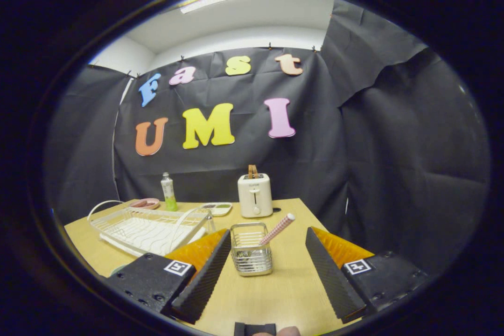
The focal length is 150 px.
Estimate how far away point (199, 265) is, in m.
0.071
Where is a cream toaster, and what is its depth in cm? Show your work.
Pixel: (255, 195)
Edges: (239, 197), (271, 194)
Size in the image = sqrt((271 - 239)^2 + (197 - 194)^2) = 32 px
Real size: about 12.0 cm
Distance = focal length * real size / size in the image = 150 * 12.0 / 32 = 56.2 cm
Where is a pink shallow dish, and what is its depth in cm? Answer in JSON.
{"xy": [144, 203], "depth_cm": 64.1}
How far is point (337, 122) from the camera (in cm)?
84.6
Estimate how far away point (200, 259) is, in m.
0.079
